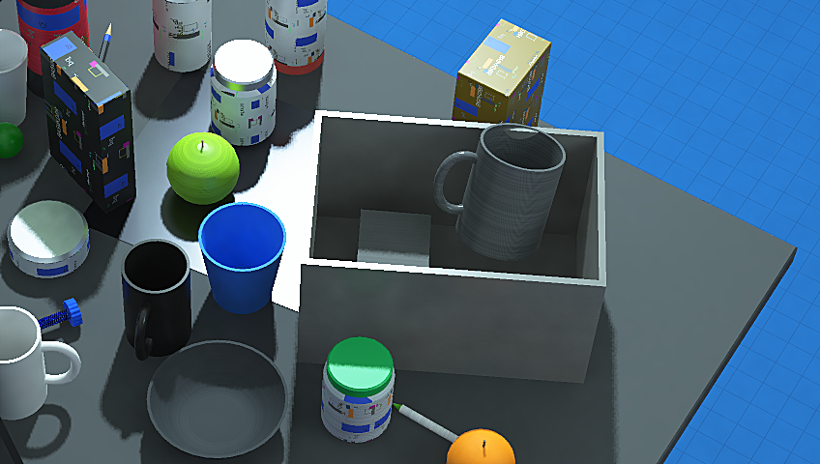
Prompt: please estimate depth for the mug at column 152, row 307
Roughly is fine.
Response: 214 cm

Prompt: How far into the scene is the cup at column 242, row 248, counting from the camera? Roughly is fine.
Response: 226 cm

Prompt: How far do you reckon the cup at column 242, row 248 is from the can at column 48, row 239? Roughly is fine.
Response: 20 cm

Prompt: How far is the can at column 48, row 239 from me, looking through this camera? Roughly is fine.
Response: 225 cm

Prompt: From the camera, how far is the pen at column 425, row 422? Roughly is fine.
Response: 217 cm

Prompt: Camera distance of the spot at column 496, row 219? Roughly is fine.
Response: 217 cm

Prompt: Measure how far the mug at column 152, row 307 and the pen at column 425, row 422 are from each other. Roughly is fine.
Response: 30 cm

